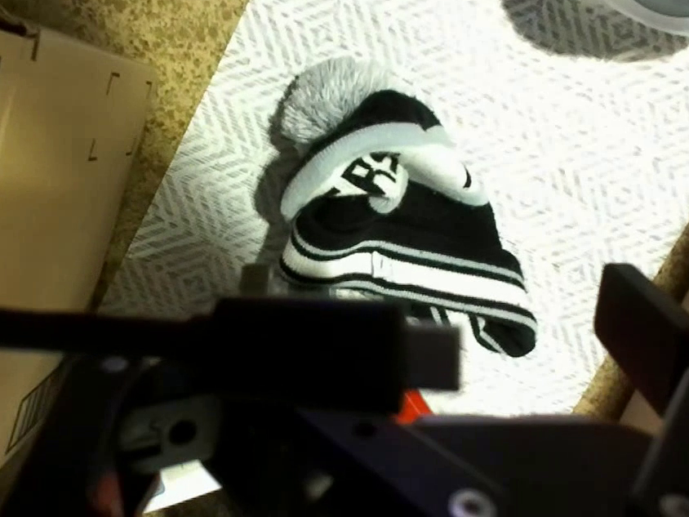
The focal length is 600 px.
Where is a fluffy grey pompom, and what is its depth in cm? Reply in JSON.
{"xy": [332, 86], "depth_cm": 37.8}
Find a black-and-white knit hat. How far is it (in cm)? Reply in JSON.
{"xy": [387, 209], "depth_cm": 35.5}
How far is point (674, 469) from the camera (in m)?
0.076
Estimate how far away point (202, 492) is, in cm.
40.9
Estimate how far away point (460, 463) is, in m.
0.077
